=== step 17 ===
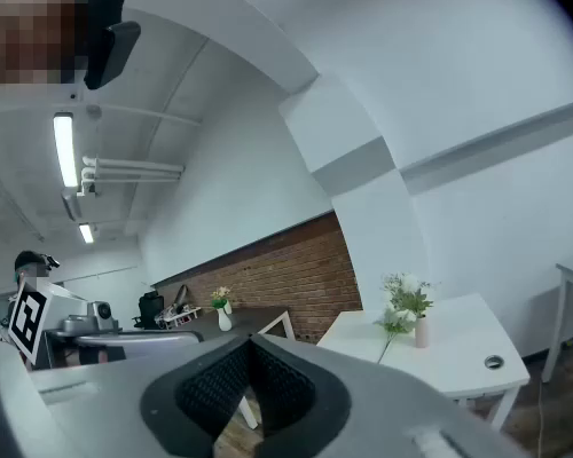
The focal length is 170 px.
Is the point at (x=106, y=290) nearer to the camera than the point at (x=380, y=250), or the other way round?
point at (x=380, y=250)

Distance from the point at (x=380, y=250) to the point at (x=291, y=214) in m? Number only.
0.63

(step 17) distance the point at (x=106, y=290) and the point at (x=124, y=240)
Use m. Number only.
1.48

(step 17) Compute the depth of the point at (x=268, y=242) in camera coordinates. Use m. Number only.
1.55

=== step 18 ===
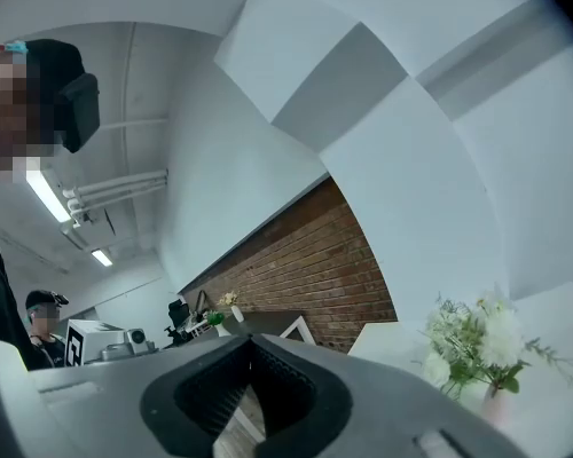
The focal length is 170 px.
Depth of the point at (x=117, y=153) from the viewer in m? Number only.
1.39

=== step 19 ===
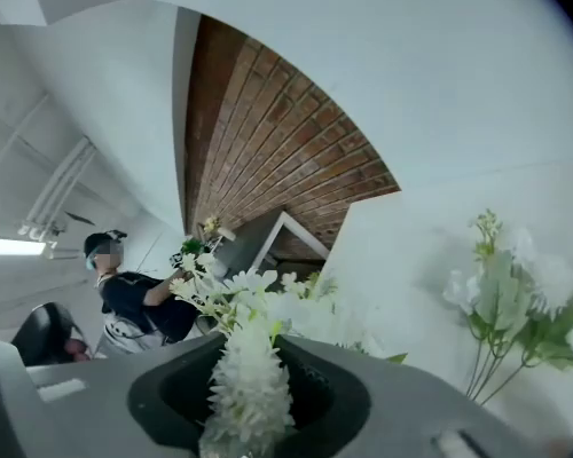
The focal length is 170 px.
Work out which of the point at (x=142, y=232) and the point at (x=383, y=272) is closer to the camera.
point at (x=383, y=272)

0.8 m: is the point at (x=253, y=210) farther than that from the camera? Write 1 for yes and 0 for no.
1

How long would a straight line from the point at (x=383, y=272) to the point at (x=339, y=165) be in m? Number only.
0.46

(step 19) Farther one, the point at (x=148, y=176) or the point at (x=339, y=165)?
point at (x=148, y=176)

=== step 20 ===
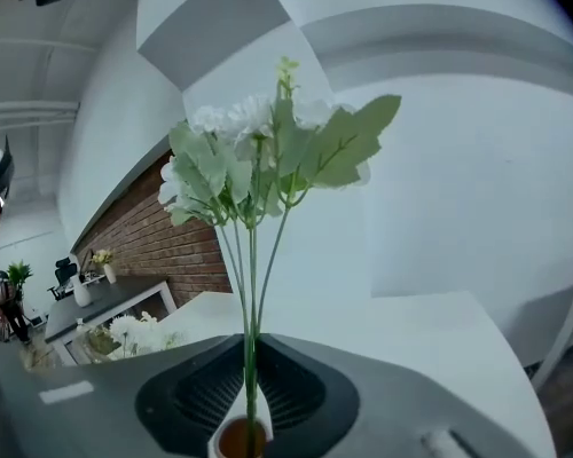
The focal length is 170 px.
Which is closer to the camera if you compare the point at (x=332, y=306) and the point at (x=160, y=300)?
point at (x=332, y=306)

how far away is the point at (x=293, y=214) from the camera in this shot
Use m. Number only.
0.41

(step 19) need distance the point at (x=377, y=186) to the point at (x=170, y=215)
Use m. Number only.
3.05

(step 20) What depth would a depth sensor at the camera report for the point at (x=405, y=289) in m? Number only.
0.52

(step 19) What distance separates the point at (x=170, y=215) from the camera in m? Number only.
2.58

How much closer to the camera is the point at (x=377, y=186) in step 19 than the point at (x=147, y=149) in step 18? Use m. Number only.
0.96

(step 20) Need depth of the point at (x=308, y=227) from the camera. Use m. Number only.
0.40

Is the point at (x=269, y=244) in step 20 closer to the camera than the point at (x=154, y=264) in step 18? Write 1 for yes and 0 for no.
1

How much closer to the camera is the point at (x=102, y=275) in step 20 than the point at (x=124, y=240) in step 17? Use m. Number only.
2.15

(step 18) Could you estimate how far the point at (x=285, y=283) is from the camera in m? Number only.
1.23

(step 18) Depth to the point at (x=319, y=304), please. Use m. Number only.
1.07

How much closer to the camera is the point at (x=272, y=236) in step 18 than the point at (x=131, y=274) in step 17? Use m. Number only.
2.28

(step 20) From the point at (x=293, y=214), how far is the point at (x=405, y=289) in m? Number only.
0.47

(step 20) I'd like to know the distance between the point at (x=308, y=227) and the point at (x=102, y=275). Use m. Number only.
2.63

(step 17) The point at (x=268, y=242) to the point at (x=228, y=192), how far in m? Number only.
0.62

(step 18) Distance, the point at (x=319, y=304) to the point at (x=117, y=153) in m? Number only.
2.63

